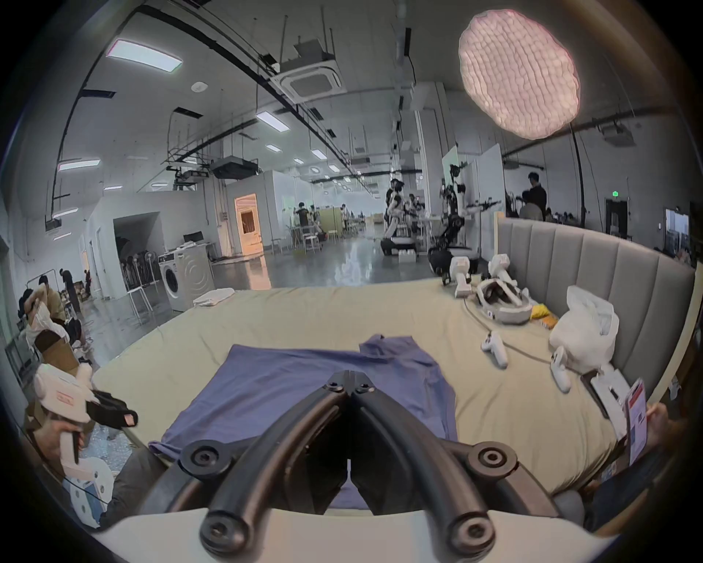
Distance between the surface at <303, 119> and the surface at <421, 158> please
About 351.5 centimeters
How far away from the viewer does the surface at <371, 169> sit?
About 711.9 centimeters
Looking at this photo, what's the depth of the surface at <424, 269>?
About 309.5 centimeters
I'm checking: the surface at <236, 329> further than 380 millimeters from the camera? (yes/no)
Yes
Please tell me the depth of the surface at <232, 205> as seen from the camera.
About 672.2 centimeters
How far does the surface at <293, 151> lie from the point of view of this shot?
About 652.3 centimeters
